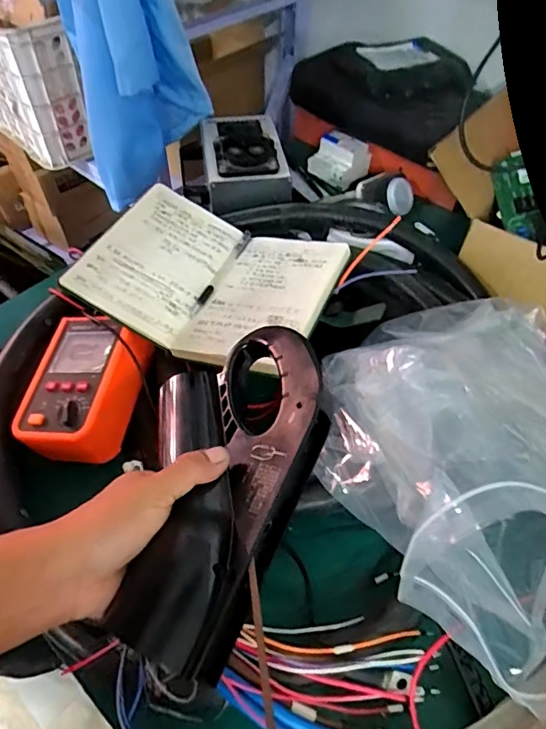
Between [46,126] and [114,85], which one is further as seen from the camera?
[46,126]

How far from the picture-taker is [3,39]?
2.802 ft

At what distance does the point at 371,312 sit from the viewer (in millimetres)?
517

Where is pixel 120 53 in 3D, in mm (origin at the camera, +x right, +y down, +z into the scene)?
(-206, -417, 675)

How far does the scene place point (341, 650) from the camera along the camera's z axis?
41.7 cm

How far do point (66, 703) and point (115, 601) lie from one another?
110.1 centimetres

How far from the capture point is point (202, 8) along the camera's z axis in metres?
1.01

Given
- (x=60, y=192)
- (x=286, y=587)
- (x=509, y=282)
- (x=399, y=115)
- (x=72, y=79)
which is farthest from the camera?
(x=60, y=192)

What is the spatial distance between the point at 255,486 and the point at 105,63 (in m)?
0.67

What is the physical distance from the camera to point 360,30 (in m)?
1.01

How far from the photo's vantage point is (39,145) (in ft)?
3.46

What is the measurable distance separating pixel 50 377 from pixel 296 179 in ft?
1.81

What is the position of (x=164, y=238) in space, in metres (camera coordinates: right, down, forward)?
(-0.134, -0.156, 0.621)

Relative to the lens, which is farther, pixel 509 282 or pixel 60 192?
pixel 60 192

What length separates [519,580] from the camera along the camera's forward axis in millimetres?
410

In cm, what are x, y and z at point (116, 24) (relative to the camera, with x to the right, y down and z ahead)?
(-20.5, -44.5, 65.8)

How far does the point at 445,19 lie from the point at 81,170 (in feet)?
2.63

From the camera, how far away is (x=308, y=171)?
901mm

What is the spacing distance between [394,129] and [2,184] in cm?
154.5

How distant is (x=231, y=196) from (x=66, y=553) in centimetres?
56.4

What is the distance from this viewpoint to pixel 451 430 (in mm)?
473

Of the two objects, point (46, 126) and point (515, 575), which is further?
point (46, 126)

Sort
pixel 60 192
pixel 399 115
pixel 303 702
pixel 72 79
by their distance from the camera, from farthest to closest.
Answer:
pixel 60 192 > pixel 72 79 > pixel 399 115 > pixel 303 702
